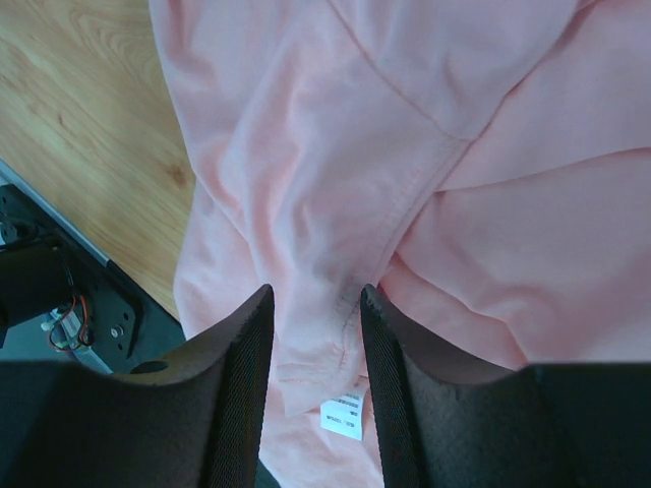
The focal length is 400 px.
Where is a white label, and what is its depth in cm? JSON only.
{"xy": [340, 412], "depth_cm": 20.3}
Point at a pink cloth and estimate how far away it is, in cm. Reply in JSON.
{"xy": [446, 153], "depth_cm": 15.0}
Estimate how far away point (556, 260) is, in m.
0.159
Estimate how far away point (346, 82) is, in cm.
14.7
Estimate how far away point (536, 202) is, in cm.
15.6
